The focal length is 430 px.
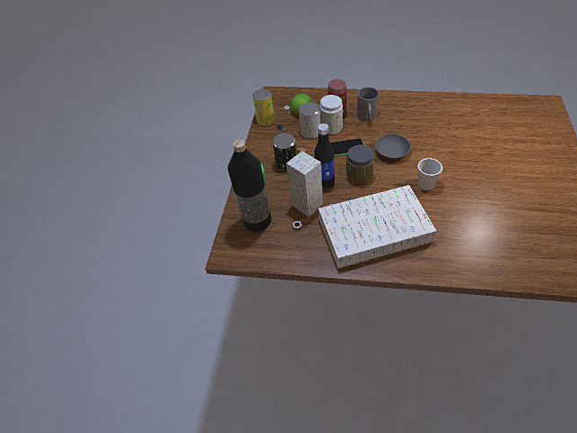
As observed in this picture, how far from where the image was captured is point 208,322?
81.71 inches

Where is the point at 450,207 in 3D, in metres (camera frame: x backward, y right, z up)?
(-1.286, 0.497, 0.027)

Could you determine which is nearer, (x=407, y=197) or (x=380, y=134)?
(x=407, y=197)

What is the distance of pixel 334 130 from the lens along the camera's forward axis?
1.520m

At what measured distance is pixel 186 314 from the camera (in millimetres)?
2115

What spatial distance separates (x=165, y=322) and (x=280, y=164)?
1.111 m

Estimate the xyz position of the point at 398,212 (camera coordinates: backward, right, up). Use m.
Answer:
(-1.227, 0.319, 0.012)

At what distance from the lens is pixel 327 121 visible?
4.895ft

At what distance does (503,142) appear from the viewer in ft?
4.732

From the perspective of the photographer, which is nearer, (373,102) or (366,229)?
(366,229)

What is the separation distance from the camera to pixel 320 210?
4.129 feet

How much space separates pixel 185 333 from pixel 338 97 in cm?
129.8

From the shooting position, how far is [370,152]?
1324 millimetres

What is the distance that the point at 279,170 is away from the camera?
57.13 inches

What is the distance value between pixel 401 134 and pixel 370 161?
0.277 m

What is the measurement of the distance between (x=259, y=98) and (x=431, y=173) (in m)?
0.644

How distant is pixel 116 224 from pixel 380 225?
5.917ft

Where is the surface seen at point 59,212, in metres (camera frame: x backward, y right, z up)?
(-2.616, -1.343, 0.024)

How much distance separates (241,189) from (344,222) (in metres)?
0.308

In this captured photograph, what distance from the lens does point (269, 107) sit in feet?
5.064

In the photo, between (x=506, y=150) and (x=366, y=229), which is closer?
(x=366, y=229)
